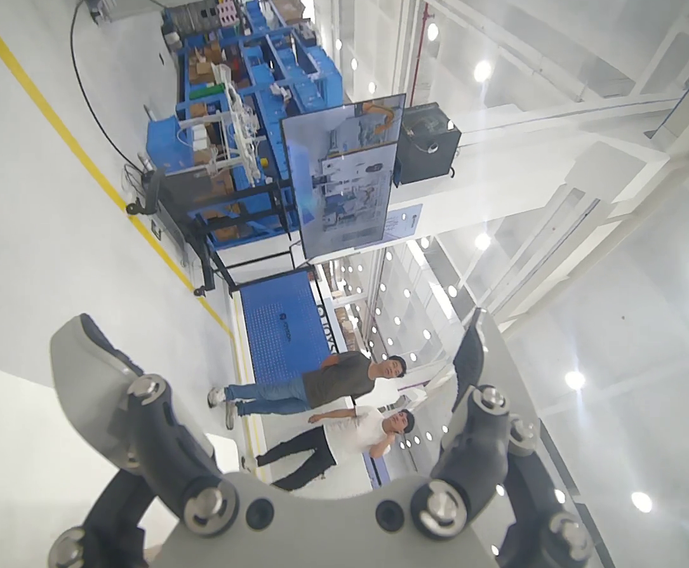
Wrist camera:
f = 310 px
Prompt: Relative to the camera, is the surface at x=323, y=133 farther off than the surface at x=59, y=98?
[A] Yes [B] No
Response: [A]

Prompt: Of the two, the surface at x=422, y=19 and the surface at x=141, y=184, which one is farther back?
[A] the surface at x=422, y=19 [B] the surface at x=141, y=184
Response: [A]

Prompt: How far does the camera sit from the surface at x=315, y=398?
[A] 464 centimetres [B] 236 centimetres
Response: [B]

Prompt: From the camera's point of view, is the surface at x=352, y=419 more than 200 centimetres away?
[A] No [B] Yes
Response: [B]

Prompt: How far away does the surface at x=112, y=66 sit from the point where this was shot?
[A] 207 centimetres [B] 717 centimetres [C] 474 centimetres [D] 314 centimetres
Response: [A]

